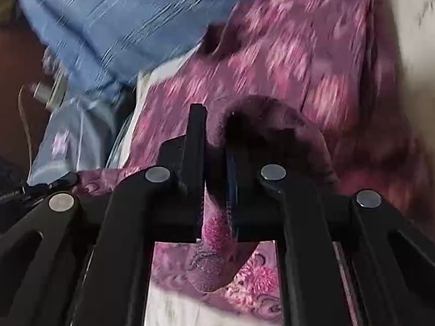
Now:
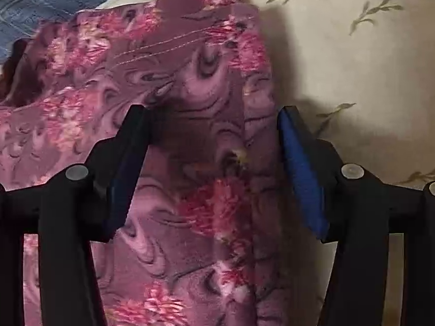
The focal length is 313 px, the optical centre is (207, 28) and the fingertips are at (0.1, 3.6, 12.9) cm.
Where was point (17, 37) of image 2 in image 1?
[208, 22]
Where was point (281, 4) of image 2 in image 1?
out of view
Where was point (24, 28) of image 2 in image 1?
[215, 14]
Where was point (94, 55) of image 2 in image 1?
[282, 14]
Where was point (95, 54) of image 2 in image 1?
[283, 13]
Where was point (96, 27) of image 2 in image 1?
out of view
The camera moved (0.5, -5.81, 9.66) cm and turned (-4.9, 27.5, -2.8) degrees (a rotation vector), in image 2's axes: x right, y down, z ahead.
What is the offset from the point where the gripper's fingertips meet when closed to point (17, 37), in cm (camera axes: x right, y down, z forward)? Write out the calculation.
Same point in image 1: (208, 22)
Lens distortion: large, but it mostly cancels out here
Without the rotation = (208, 22) rotated by (4.9, -27.5, 2.8) degrees = (46, -12)
Parallax in y = -12 - 37 = -49 px
Pixels from centre = -12 - 28 = -40 px
Depth = (focal length * move down - pixels from centre * move ahead) / parallax = (313 * (-5.81) - (-40) * 9.66) / (-49) = (-1818.53 - (-386.4)) / (-49) = -1432.13 / (-49) = 29.2 cm
Right of the camera ≈ -20.5 cm
Down from the camera ≈ 0.9 cm
Offset = (right, down, depth) - fingertips = (-20.5, 0.9, 29.2) - (0.1, 3.6, 12.9) = (-20.6, -2.7, 16.3) cm
Between the fingers? no
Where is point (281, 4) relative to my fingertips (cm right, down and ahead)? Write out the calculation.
Same point in image 1: out of view, so can't triangulate
Estimated depth ≈ 14.4 cm
Right of the camera = (x - centre x) * depth / focal length = (281 - 207) * 14.4 / 313 = 3.4 cm
Down from the camera = (y - centre y) * depth / focal length = (4 - 28) * 14.4 / 313 = -1.1 cm
Offset = (right, down, depth) - fingertips = (3.4, -1.1, 14.4) - (0.1, 3.6, 12.9) = (3.3, -4.7, 1.5) cm
Between the fingers? no
